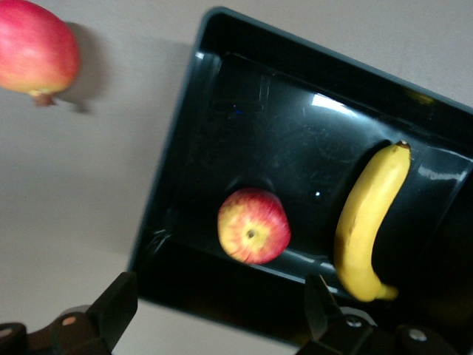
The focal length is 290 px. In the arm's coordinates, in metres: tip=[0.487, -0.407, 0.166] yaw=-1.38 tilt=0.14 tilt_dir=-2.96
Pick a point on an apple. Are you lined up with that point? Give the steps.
Apple: at (253, 229)
Where the gripper would land: (227, 223)
Gap right in the picture ~ 0.023 m
Gap up in the picture ~ -0.006 m
Picture right, in the arm's axes = (cos(yaw), sin(yaw)) = (cos(-1.38), sin(-1.38)) = (0.190, -0.982)
Picture up, in the arm's axes = (-sin(yaw), cos(yaw)) = (0.982, 0.190)
Move = gap right * picture right + gap up * picture up = 0.023 * (0.190, -0.982) + (-0.006) * (0.982, 0.190) = (-0.002, -0.024) m
Target = tip + move = (0.487, -0.407) + (-0.002, -0.024) = (0.485, -0.431) m
Length of the move = sqrt((-0.002)**2 + (-0.024)**2) = 0.024 m
Lined up (within 0.02 m)? 0.024 >= 0.02, so no
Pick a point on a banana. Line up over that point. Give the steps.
Banana: at (377, 188)
Where the gripper would land: (227, 223)
Gap right in the picture ~ 0.148 m
Gap up in the picture ~ 0.024 m
Picture right, in the arm's axes = (cos(yaw), sin(yaw)) = (cos(-1.38), sin(-1.38)) = (0.190, -0.982)
Picture up, in the arm's axes = (-sin(yaw), cos(yaw)) = (0.982, 0.190)
Move = gap right * picture right + gap up * picture up = 0.148 * (0.190, -0.982) + 0.024 * (0.982, 0.190) = (0.052, -0.141) m
Target = tip + move = (0.487, -0.407) + (0.052, -0.141) = (0.539, -0.548) m
Length of the move = sqrt(0.052**2 + (-0.141)**2) = 0.150 m
Lined up already (within 0.02 m)? 0.150 >= 0.02, so no
